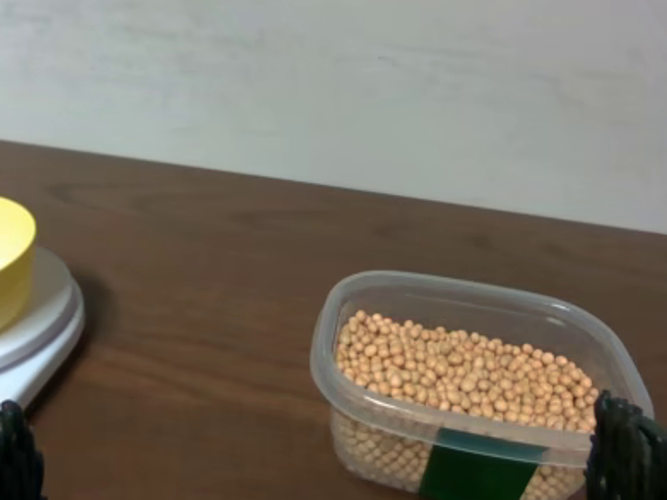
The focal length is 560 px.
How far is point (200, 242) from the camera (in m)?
0.502
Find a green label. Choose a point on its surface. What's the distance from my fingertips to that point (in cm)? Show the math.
Where the fingertips would meet: pixel (302, 470), depth ≈ 9.5 cm
Green label: pixel (474, 482), depth ≈ 26.2 cm
Forward = object depth - fingertip depth = 26.2 - 9.5 = 16.7 cm
Right of the fingertips ≈ 8.1 cm
Down from the fingertips ≈ 6.7 cm
Total distance = √(forward² + right² + down²) = √(16.7² + 8.1² + 6.7²) = 19.7 cm
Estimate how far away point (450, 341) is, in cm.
31.8
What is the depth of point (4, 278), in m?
0.288
